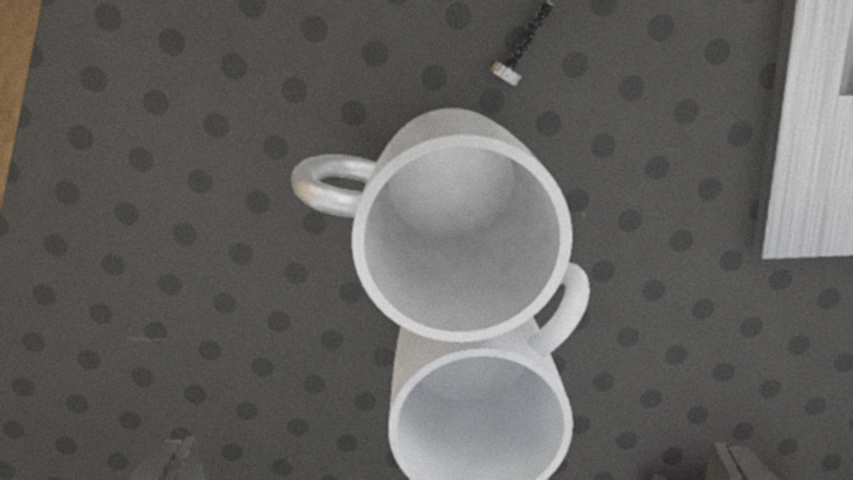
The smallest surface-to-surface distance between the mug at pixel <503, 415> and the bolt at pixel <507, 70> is 8.4cm.
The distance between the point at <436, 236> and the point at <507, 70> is 8.9cm.
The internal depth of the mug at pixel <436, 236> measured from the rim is 9.2cm.
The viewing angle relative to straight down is 20°.
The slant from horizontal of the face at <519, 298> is 89°.
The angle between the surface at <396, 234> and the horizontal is 85°.
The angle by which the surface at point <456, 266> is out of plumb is 4°.
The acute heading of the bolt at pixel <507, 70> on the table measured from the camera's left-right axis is 59°.
